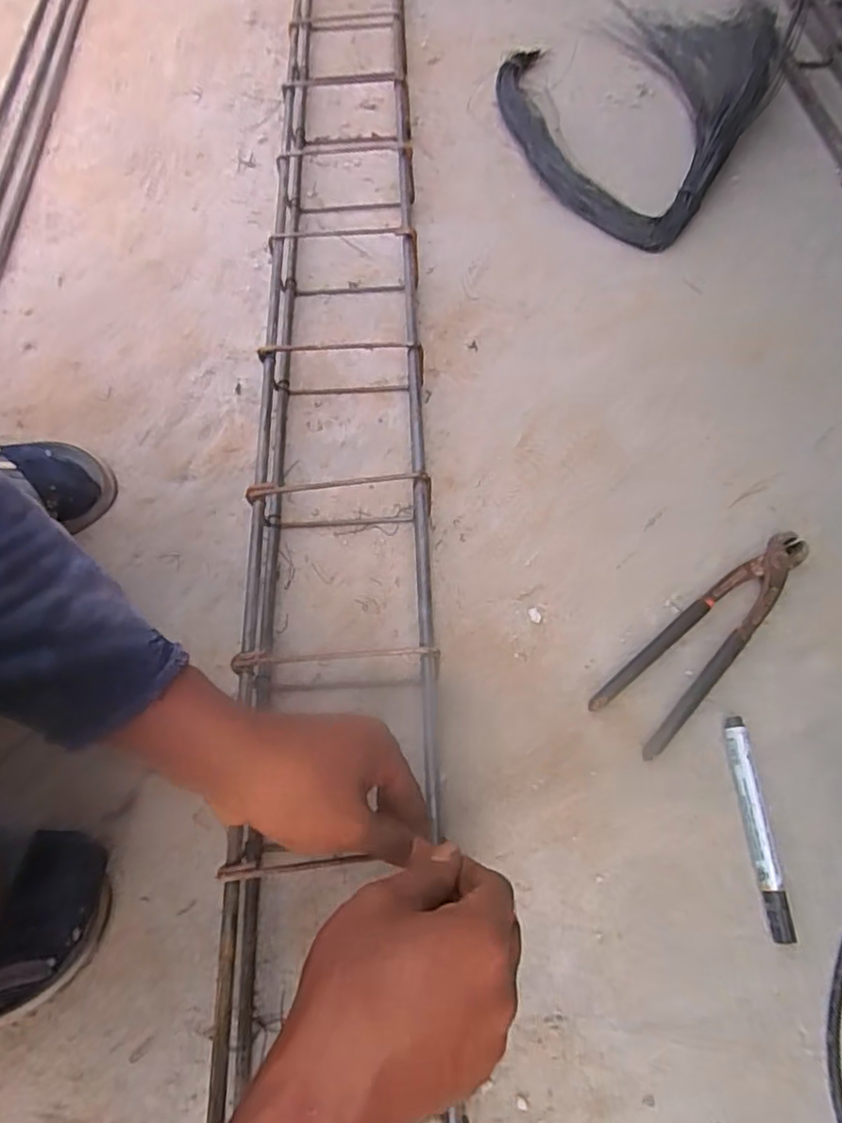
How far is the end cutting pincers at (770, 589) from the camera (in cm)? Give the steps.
Opposite edges: (589, 708), (804, 541)
Actual span parallel to the image plane ~ 21.5 cm
Span in the image = sqrt((804 - 589)**2 + (708 - 541)**2) = 272 px
Focal length ~ 640 px
Distance from the camera = focal length * actual span / span in the image = 640 * 21.5 / 272 = 50.6 cm
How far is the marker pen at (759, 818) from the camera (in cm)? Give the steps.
Opposite edges: (729, 717), (785, 945)
Actual span parallel to the image plane ~ 16.4 cm
Span in the image = sqrt((785 - 729)**2 + (945 - 717)**2) = 235 px
Distance from the camera = focal length * actual span / span in the image = 640 * 16.4 / 235 = 44.7 cm
